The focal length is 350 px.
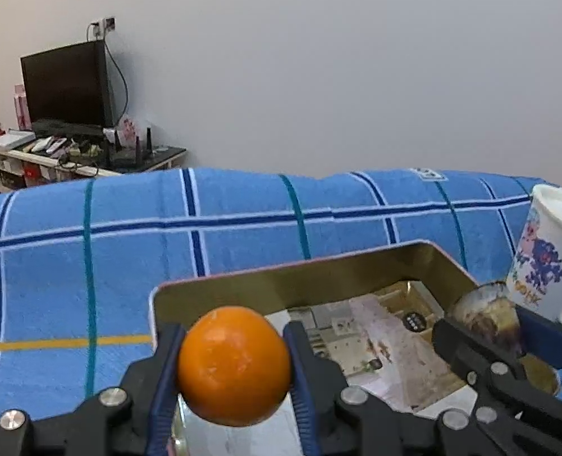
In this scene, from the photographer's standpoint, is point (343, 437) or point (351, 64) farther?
point (351, 64)

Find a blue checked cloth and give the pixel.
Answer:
[48, 266]

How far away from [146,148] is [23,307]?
1.29 meters

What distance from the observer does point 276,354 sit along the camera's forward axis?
95 mm

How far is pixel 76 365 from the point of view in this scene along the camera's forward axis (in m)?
0.17

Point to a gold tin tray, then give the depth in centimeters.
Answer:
[298,266], 20.6 centimeters

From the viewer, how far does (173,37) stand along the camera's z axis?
4.096ft

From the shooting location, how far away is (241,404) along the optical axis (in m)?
0.09

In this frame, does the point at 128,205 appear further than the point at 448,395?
Yes

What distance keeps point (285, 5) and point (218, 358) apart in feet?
4.16

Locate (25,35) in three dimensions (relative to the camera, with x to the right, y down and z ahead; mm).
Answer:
(-1610, -1323, 1527)

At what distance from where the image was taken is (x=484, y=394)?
9.0 cm

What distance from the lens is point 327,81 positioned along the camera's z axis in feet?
3.71

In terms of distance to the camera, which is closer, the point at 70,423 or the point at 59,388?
the point at 70,423

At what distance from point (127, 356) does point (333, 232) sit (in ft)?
0.55

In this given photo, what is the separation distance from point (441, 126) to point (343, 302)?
1.03 m

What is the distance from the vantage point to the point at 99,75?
1.30 meters

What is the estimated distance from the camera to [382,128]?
1133 mm

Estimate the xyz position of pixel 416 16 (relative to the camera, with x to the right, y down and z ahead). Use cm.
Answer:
(46.4, -68.4, 90.3)
